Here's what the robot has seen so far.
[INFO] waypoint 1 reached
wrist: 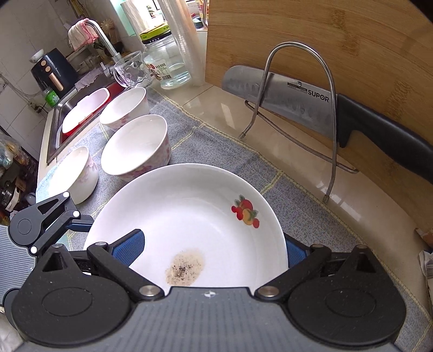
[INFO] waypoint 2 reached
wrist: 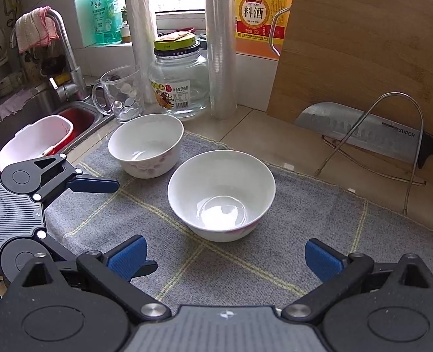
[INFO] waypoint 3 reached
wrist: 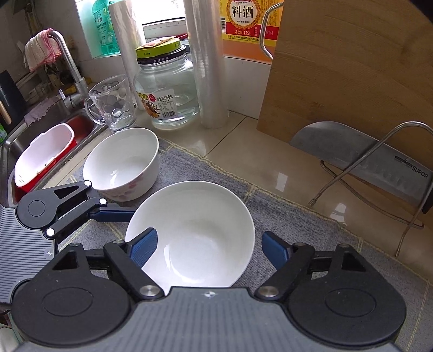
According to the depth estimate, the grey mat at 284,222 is 210 millimetres from the camera.
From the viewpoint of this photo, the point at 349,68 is 134 millimetres away.
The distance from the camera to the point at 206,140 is 313 millimetres.
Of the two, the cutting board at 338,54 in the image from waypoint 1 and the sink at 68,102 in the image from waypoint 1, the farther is the sink.
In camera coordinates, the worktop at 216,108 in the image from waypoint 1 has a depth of 328 millimetres.
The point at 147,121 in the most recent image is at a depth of 363 millimetres.
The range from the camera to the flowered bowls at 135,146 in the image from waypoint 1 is 301 millimetres.
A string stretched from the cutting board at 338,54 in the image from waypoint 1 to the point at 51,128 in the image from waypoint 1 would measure 890 millimetres.
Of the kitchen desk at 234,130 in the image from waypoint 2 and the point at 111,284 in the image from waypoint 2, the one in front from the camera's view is the point at 111,284 in the image from waypoint 2.
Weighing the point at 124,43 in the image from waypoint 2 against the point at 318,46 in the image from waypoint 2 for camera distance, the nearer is the point at 318,46 in the image from waypoint 2.
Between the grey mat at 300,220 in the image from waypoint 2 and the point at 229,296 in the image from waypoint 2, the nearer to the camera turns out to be the point at 229,296 in the image from waypoint 2.
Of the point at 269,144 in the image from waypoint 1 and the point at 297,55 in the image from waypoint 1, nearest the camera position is the point at 297,55 in the image from waypoint 1.
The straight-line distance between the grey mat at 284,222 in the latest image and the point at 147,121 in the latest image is 301 millimetres.
